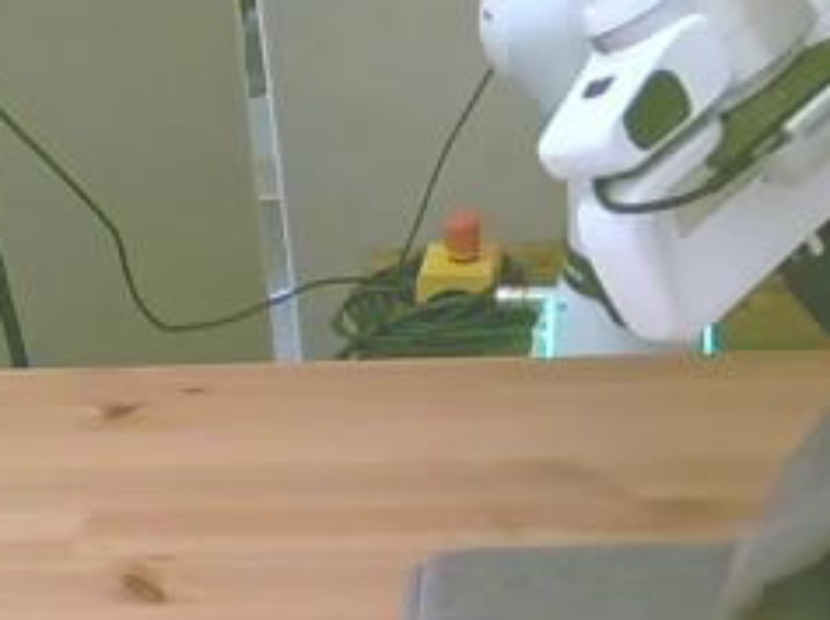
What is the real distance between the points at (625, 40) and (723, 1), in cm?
4.2
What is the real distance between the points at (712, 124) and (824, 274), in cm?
9.6
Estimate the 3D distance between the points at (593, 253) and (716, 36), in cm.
10.2
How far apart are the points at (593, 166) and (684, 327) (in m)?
0.080
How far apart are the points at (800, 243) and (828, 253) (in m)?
0.016
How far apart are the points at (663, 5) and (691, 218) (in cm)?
8.8
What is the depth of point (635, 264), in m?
0.576
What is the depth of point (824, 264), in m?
0.623
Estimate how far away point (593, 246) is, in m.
0.598
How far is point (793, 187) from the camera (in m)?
0.604
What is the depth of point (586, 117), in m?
0.583
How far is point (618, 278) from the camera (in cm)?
59.4
